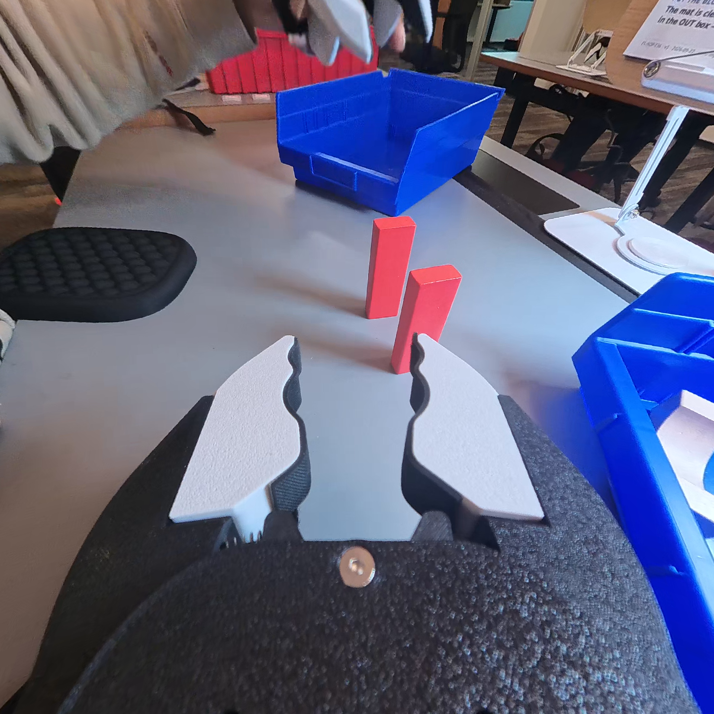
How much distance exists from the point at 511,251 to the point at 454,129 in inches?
7.07

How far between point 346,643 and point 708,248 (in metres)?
2.147

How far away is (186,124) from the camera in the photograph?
1.981 feet

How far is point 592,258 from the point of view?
358 millimetres

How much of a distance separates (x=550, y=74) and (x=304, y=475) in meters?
2.155

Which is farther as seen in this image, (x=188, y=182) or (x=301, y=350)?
(x=188, y=182)

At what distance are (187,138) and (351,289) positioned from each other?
522 mm

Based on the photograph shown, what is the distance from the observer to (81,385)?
0.225m

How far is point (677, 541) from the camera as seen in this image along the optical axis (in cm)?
13.2

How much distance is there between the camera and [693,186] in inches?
94.37

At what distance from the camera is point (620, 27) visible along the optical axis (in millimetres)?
306

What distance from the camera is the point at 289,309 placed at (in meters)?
0.287

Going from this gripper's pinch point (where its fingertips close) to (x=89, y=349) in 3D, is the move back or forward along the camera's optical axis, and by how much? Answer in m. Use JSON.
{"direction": "forward", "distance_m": 0.102}

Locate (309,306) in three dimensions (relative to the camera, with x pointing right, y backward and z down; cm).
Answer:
(-4.6, -29.1, -4.9)

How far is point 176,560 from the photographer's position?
0.054 meters

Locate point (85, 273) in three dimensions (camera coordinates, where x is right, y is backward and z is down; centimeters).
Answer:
(-25.1, -27.6, -7.7)

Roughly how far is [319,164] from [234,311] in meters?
0.255

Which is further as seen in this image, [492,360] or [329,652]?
[492,360]

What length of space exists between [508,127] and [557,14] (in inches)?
126.19

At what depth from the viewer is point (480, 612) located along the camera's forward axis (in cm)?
4.5

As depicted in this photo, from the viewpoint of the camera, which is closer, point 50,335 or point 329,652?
point 329,652

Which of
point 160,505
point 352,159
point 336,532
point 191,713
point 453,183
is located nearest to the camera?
point 191,713

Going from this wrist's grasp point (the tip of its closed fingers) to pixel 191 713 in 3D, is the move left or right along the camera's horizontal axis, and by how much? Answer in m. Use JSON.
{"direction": "left", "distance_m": 0.020}

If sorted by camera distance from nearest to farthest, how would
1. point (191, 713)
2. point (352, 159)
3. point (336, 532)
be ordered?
point (191, 713)
point (336, 532)
point (352, 159)

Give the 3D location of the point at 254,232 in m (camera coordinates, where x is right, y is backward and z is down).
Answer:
(-0.126, -0.368, -0.153)

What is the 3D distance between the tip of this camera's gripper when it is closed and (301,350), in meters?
0.122

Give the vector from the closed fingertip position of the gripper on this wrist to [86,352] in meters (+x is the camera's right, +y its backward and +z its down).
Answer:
(-0.221, -0.100, 0.004)
